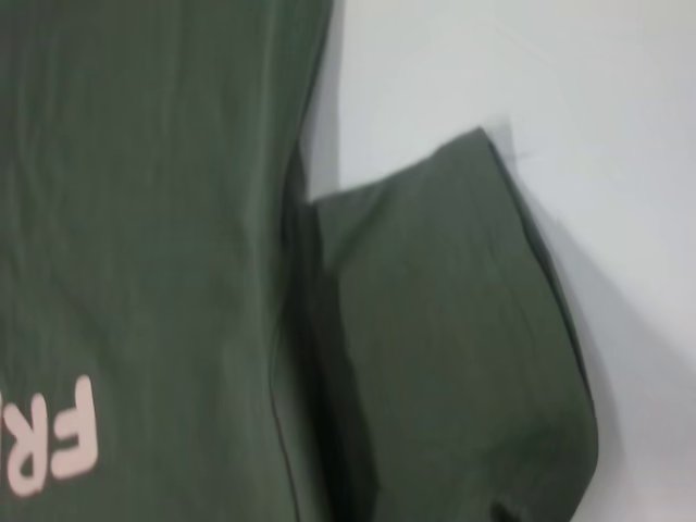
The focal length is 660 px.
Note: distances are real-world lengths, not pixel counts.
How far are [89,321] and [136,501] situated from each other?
9.9cm

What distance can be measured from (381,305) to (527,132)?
88 mm

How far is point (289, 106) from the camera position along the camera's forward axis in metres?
0.311

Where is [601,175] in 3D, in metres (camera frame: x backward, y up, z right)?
(-0.236, 0.031, 0.088)

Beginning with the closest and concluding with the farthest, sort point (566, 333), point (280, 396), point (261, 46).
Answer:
1. point (566, 333)
2. point (280, 396)
3. point (261, 46)

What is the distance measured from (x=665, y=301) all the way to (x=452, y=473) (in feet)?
0.309

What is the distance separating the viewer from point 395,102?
0.939 ft

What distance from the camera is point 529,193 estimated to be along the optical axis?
24.8cm

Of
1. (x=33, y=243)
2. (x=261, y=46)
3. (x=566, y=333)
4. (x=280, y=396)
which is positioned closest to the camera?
(x=566, y=333)

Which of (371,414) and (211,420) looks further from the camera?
(211,420)

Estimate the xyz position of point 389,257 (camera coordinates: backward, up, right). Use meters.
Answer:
(-0.270, 0.002, 0.015)

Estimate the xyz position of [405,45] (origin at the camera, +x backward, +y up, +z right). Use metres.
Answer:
(-0.290, 0.095, 0.022)

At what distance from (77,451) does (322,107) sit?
0.212m

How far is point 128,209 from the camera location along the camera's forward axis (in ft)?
1.164

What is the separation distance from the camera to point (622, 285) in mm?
226

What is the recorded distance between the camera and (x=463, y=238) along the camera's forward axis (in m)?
0.256

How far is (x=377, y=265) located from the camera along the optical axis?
272 mm

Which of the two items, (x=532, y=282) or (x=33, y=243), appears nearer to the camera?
(x=532, y=282)

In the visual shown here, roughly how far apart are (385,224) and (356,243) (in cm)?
1.5

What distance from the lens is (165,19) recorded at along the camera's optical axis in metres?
0.370

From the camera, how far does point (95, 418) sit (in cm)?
33.6

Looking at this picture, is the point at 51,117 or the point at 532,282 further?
the point at 51,117

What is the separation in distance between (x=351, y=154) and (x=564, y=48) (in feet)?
0.316
